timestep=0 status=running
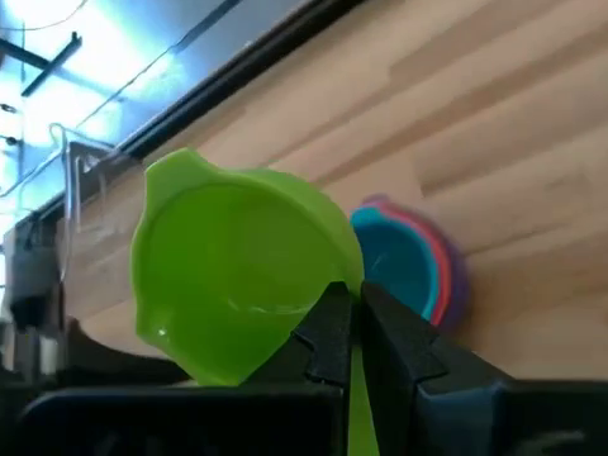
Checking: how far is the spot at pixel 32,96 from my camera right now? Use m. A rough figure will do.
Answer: 3.0
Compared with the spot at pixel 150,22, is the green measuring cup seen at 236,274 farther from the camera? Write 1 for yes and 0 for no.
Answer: 0
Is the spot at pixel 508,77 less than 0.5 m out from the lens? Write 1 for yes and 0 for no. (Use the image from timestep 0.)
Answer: 1
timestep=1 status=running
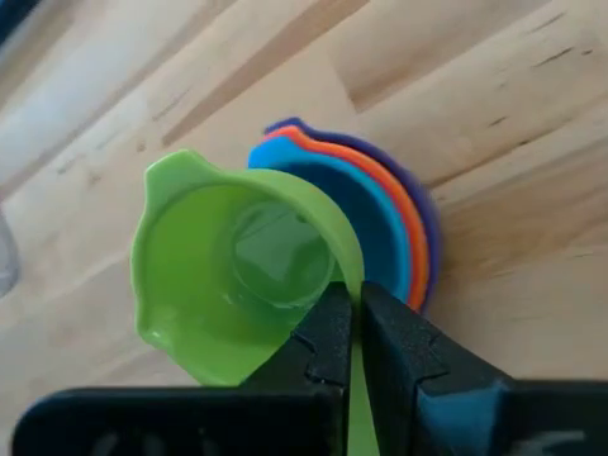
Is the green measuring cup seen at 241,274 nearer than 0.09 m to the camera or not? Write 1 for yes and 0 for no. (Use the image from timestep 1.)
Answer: 0
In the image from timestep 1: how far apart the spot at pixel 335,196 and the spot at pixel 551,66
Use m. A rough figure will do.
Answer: 0.1
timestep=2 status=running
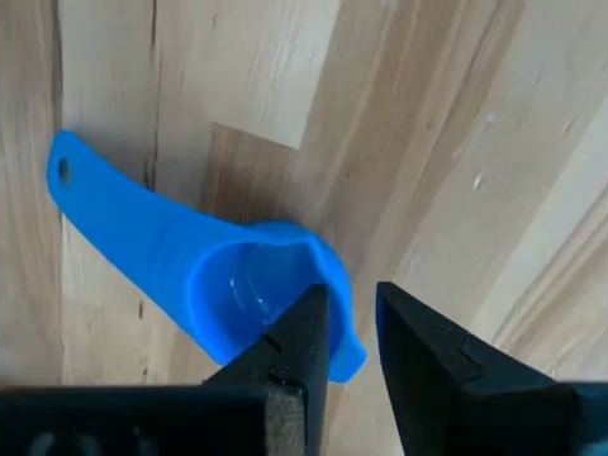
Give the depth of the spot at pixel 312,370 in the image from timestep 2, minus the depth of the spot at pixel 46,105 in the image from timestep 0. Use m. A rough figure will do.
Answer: -2.7
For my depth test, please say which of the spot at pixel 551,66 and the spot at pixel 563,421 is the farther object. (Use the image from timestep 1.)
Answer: spot at pixel 551,66
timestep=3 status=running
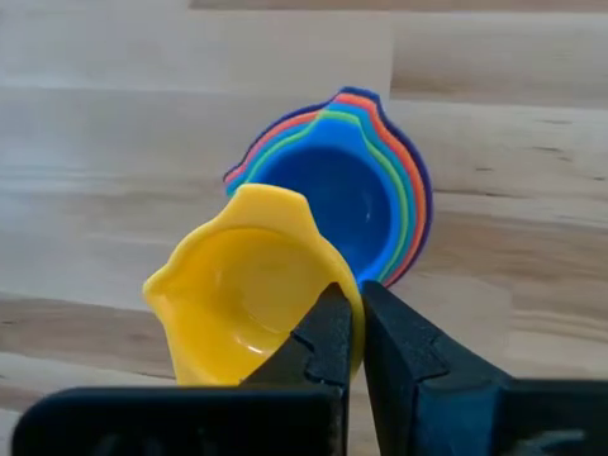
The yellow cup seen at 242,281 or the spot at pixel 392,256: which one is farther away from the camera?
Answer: spot at pixel 392,256
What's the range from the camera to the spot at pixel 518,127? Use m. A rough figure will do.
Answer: 0.2
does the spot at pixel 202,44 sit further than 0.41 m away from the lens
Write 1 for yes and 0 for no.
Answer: 0
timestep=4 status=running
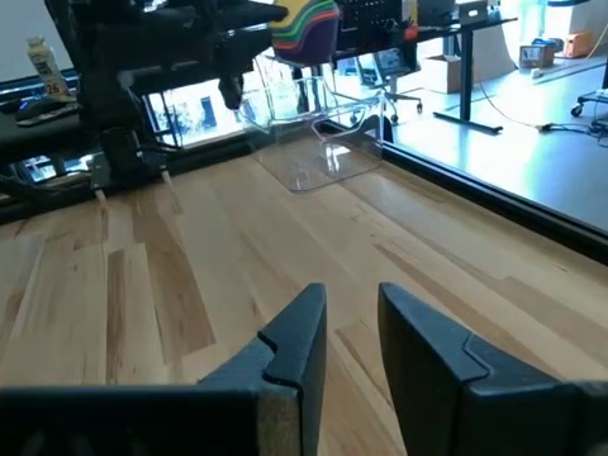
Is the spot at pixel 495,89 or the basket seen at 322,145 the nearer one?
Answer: basket seen at 322,145
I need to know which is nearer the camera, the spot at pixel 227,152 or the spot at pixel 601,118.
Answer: spot at pixel 227,152
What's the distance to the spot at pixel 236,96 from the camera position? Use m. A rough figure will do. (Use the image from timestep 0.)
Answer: 0.4
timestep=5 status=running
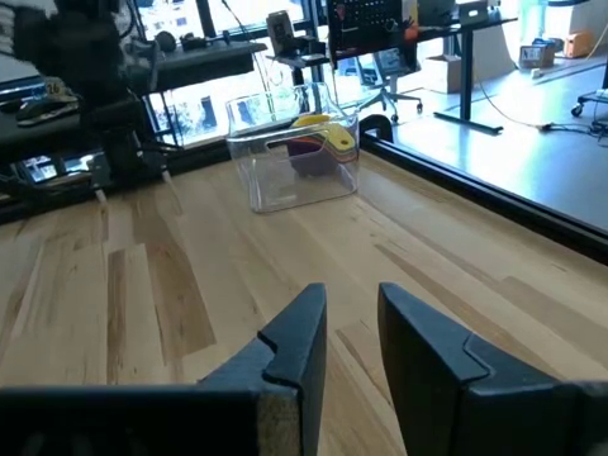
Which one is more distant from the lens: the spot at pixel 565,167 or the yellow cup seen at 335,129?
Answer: spot at pixel 565,167
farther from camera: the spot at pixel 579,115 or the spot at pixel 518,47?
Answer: spot at pixel 518,47
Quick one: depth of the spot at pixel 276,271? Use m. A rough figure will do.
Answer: 0.4
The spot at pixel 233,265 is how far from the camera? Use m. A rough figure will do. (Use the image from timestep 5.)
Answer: 0.4
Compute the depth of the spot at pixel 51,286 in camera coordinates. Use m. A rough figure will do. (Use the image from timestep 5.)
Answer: 0.5
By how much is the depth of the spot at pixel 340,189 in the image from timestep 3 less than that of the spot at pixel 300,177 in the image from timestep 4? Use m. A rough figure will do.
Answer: 0.4
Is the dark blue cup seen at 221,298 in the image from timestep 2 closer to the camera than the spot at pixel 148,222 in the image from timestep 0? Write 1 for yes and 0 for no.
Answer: 0
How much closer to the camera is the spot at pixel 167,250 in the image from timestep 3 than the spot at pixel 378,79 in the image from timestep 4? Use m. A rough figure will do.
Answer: 3.4
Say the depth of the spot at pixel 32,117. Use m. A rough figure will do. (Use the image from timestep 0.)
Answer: 2.9
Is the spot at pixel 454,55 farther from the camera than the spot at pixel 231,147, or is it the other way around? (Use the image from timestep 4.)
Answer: spot at pixel 454,55
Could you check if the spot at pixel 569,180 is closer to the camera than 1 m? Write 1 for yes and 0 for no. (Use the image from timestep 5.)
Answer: 0
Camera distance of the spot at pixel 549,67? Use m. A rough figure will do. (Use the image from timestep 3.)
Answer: 0.2
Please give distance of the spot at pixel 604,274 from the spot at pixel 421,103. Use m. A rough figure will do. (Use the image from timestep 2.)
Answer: 0.1
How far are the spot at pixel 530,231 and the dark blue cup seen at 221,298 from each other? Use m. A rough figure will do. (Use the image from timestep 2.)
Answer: 0.1
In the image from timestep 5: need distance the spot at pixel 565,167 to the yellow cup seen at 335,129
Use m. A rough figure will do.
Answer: 2.3
